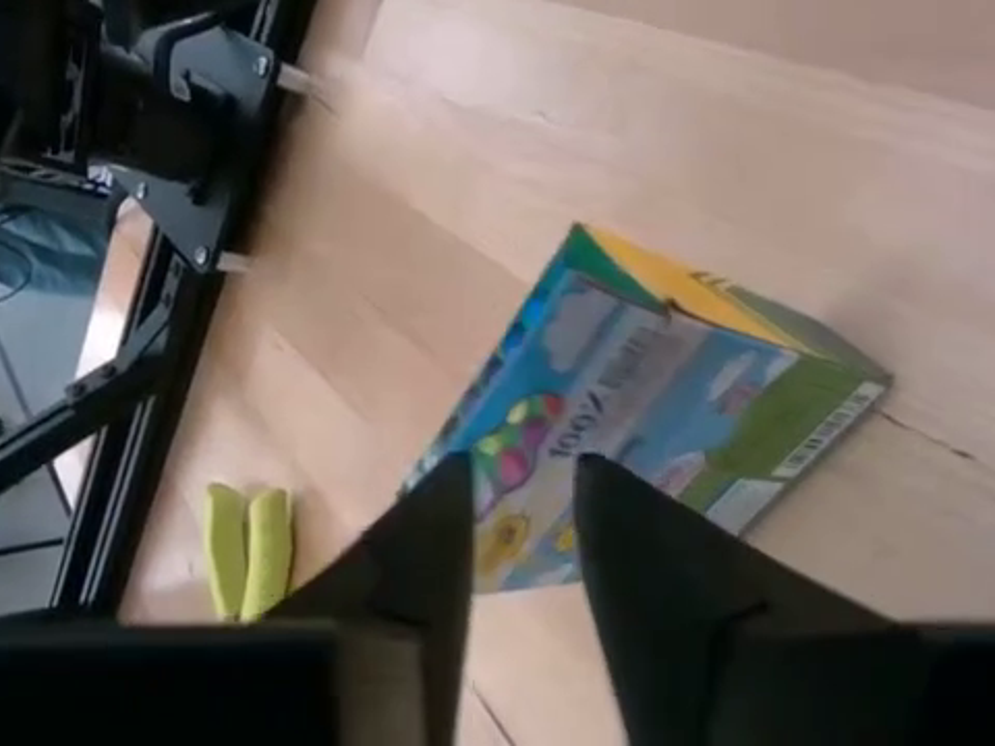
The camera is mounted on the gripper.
**How far does the arm still need to advance before the fingertips are even with the box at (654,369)?**
0.3 in

**In the wrist view, how should the gripper be shifted to sit in line with the box?
(A) left 0.8 in; up 0.6 in
(B) right 0.8 in; up 0.6 in**
B

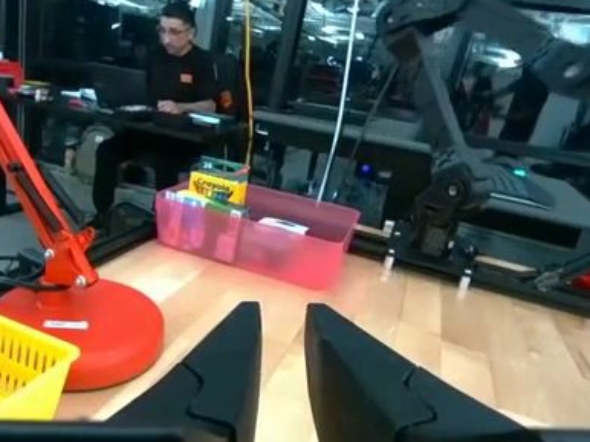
**How far does the arm still need to advance before the fingertips are even with the yellow tray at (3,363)?
(A) 16.6 in
(B) 7.7 in**
B

**In the wrist view, how should the gripper be shifted to sit in line with the yellow tray?
(A) left 6.8 in; down 5.7 in
(B) right 6.8 in; down 5.7 in
(C) left 6.8 in; up 5.7 in
(D) right 6.8 in; up 5.7 in**
A

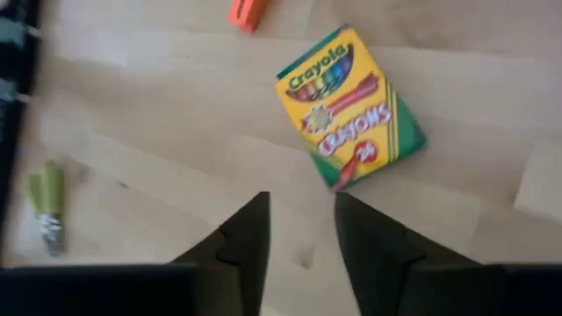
**How far does the arm still need to advance before the fingertips are even with the crayon box at (349,117)?
(A) 3.9 in
(B) 1.8 in**
A

**In the wrist view, how should the gripper be shifted to sit in line with the crayon box at (349,117)?
(A) left 1.5 in; up 0.5 in
(B) right 1.5 in; up 0.5 in**
B

